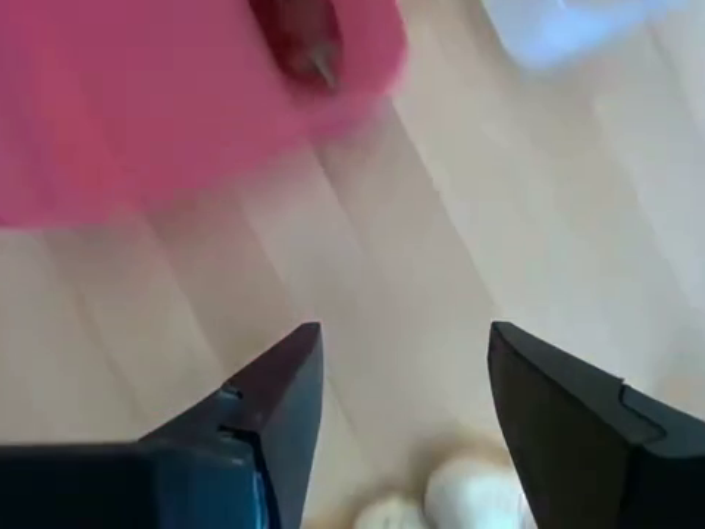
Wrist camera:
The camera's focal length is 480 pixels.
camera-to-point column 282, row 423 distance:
7 centimetres.
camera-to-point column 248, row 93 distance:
25 centimetres.
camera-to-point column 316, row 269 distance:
25 centimetres.
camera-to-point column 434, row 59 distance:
25 centimetres.
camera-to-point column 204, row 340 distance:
25 centimetres.
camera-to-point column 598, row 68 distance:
25 centimetres.
